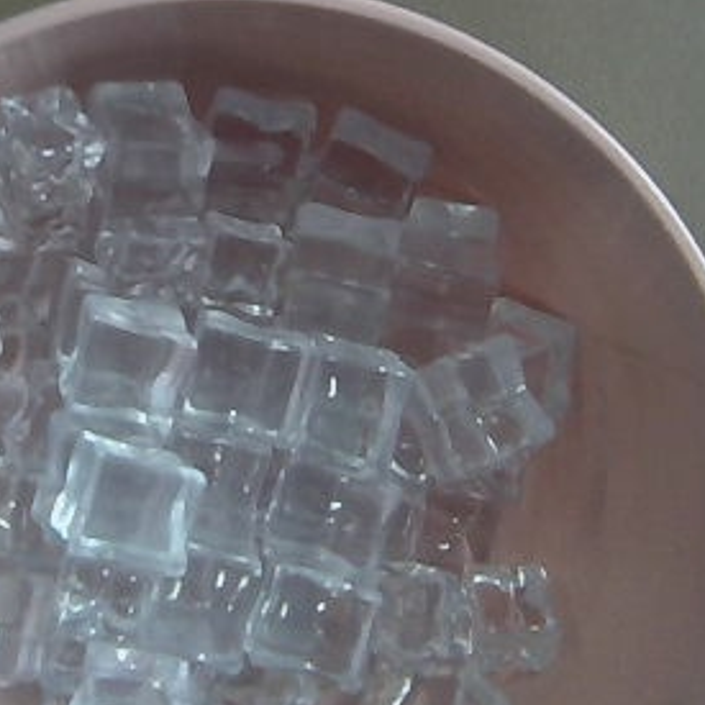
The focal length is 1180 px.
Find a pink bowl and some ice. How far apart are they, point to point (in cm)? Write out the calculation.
Pink bowl: pixel (644, 508), depth: about 24.8 cm
Ice: pixel (126, 503), depth: about 24.8 cm
Offset in the image plane: about 10.8 cm
Depth offset = 24.8 - 24.8 = 0.0 cm
Straight-line distance = sqrt(offset in the image plane^2 + depth offset^2) = sqrt(10.8^2 + 0.0^2) = 10.8 cm
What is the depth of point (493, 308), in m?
0.260
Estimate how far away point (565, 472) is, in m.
0.270
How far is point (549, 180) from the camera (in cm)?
23.4
